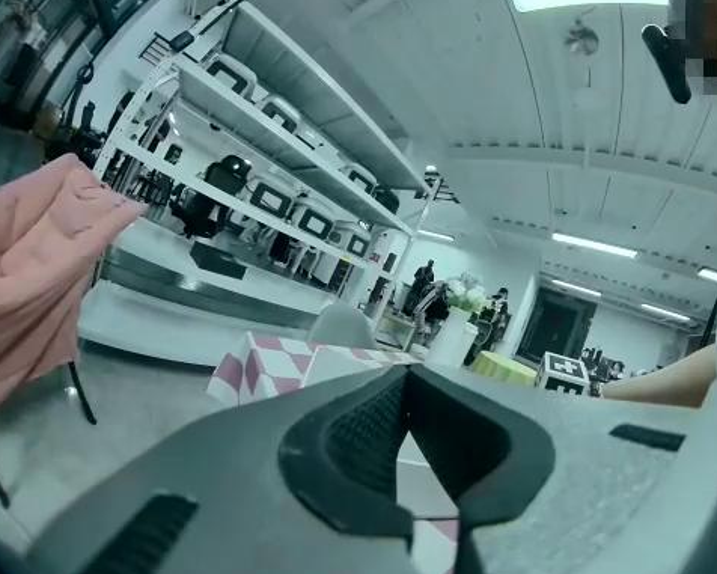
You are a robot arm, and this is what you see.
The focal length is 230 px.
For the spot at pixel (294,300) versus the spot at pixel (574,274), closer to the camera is the spot at pixel (294,300).
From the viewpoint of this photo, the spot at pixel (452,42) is 3.7 ft away.
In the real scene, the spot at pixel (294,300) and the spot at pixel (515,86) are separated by 8.3 ft, point to point.
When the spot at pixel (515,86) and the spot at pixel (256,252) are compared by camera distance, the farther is the spot at pixel (256,252).
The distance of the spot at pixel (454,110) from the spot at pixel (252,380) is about 9.4 ft.
